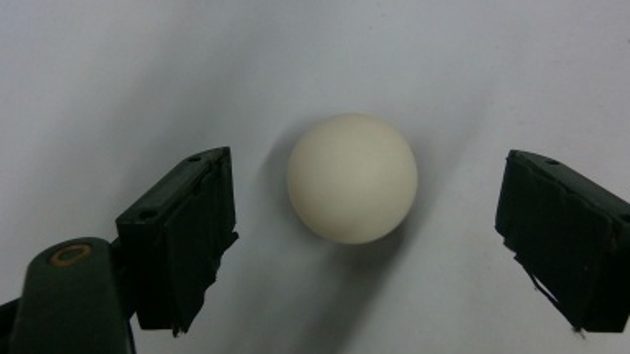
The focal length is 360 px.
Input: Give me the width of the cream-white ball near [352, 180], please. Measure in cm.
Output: 3.7
